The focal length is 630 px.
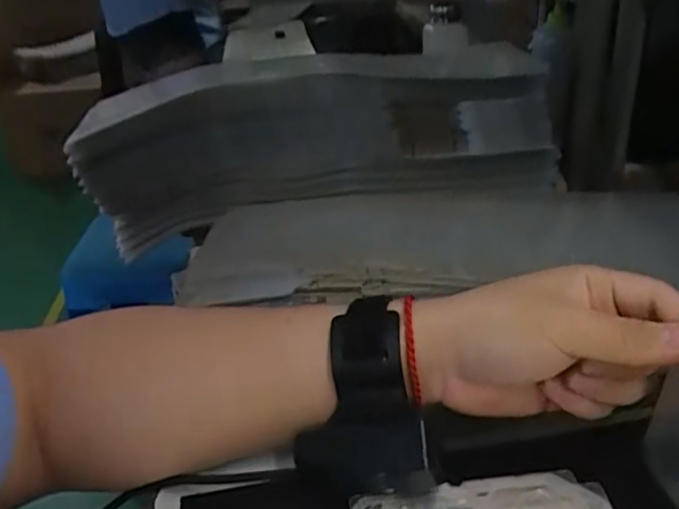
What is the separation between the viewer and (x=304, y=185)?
0.586 meters

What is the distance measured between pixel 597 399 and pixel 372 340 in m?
0.114

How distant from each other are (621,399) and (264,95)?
34.4 cm

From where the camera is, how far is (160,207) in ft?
1.880

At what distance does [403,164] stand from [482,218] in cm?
9.4

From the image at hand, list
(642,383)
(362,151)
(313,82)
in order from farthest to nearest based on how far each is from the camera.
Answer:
(362,151), (313,82), (642,383)

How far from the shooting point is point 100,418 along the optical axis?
1.103 ft

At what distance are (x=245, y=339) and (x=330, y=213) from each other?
0.266 m

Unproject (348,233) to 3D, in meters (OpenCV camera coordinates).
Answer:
(0.009, -0.020, 0.596)

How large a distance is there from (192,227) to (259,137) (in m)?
0.111

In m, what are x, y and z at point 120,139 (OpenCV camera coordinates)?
(-0.177, -0.093, 0.510)

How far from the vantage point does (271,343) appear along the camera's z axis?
1.103 ft

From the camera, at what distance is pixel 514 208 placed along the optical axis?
61.0 cm

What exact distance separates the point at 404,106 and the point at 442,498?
351 millimetres

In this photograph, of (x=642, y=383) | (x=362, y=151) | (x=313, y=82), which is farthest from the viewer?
(x=362, y=151)

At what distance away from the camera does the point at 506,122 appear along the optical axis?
58.6cm

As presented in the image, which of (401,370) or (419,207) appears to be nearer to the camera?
(401,370)

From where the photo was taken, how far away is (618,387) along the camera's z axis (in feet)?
1.004

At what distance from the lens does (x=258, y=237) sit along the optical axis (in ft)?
1.931

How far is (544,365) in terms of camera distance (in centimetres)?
29.7

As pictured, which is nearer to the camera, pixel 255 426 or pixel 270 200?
pixel 255 426

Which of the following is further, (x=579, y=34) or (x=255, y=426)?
(x=579, y=34)

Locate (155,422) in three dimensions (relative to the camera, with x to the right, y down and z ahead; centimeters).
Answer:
(-9.7, 8.9, 33.3)
